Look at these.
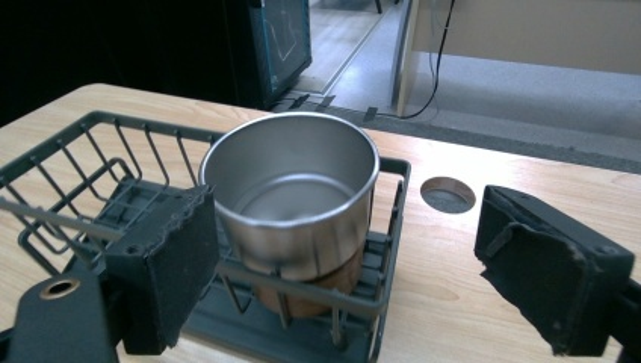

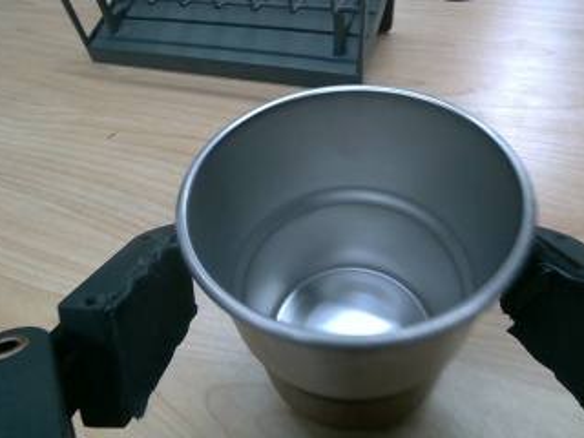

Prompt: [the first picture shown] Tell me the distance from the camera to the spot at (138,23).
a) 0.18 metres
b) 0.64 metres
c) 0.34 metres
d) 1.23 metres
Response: d

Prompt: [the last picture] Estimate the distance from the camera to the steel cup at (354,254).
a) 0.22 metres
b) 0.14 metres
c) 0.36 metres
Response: b

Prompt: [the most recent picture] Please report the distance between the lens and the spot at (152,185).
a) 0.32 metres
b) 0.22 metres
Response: b

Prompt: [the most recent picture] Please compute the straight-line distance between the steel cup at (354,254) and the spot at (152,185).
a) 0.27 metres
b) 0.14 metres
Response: b

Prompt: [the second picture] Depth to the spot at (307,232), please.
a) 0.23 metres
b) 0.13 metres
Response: b

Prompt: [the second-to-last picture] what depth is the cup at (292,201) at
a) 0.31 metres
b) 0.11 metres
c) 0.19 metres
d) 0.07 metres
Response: c

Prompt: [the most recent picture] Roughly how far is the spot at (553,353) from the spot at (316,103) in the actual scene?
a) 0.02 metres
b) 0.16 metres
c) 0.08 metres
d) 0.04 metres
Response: c

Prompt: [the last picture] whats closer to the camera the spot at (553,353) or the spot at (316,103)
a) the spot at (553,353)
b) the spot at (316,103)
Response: a

